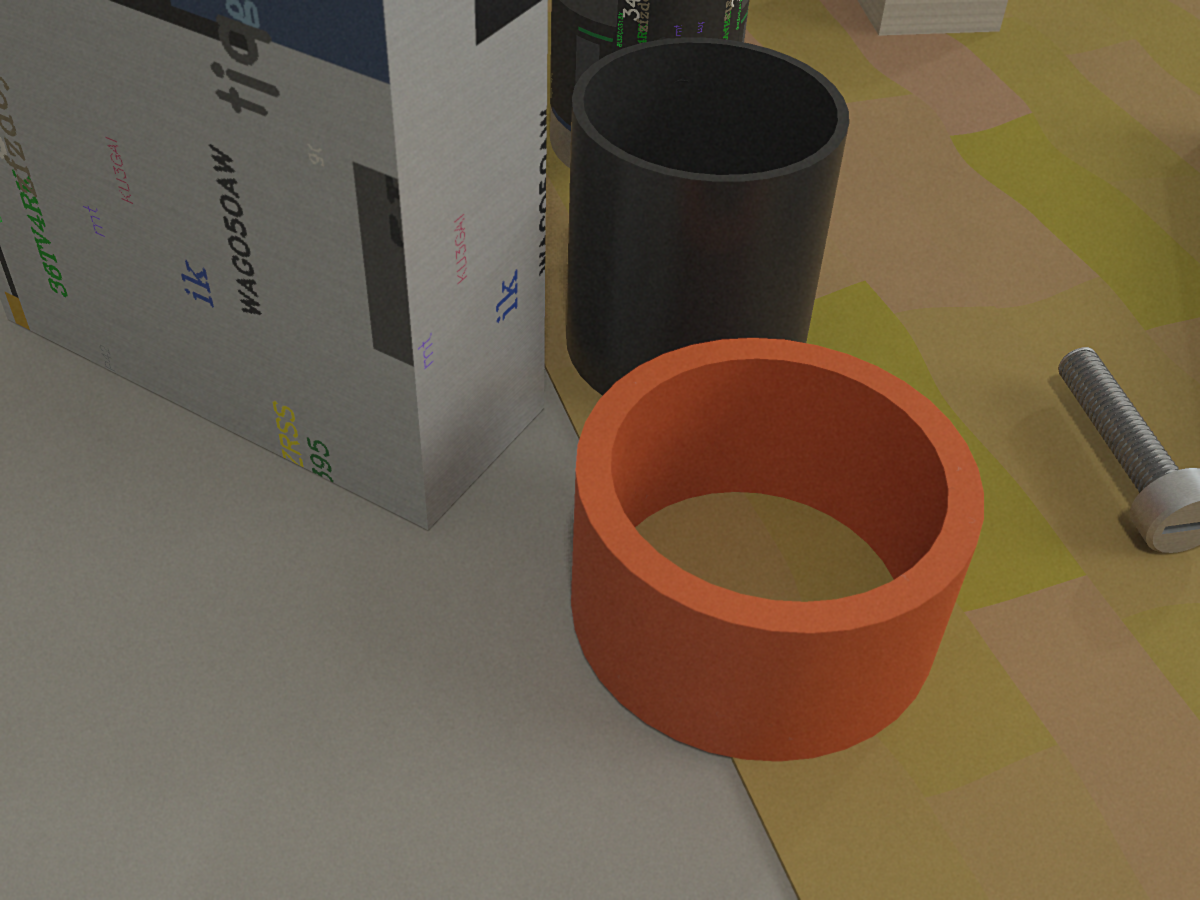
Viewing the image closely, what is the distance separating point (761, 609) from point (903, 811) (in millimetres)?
63

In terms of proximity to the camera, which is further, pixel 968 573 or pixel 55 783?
pixel 968 573

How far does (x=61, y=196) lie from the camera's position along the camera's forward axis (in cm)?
33.6

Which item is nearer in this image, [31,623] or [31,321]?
[31,623]

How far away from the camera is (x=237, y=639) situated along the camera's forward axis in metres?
0.314

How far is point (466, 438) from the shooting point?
338 millimetres

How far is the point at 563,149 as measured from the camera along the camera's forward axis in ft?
1.513

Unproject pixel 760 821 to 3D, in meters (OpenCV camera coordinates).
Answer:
(0.035, 0.082, 0.285)

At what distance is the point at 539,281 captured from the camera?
340 millimetres

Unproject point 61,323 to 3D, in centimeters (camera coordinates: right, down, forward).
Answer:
(-15.7, -3.7, 37.8)

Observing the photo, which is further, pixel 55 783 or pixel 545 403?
pixel 545 403

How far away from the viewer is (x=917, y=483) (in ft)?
1.019

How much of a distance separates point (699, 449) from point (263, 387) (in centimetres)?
11.6

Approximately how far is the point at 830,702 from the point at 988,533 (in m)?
0.092

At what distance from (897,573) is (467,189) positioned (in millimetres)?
144

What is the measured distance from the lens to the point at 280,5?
252 mm

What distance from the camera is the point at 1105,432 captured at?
1.180 ft
